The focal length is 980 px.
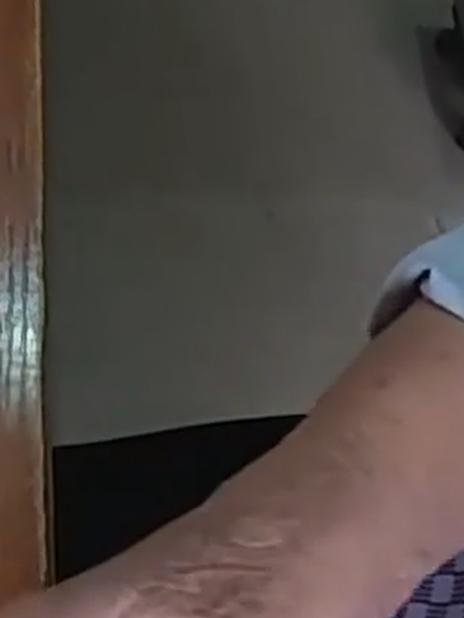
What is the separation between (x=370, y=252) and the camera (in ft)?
4.162

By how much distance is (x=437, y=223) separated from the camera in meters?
1.233

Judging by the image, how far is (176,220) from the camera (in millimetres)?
1173

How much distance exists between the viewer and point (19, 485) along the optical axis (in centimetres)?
28.2

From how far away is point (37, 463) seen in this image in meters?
0.287

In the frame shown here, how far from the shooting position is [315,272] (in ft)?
4.164

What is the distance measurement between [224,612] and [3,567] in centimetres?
10.7

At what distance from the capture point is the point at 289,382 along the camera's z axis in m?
1.346

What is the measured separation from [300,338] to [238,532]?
3.702 ft

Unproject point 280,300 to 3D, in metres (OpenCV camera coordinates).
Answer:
(0.061, -0.010, 1.284)

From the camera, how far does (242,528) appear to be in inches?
7.64

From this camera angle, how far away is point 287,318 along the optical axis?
129.8 cm

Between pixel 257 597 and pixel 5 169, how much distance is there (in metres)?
0.232

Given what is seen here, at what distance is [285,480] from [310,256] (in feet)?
3.460

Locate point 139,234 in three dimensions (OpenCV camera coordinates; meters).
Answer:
(-0.113, -0.089, 1.178)

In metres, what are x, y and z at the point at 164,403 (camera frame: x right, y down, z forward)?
(-0.092, 0.128, 1.312)
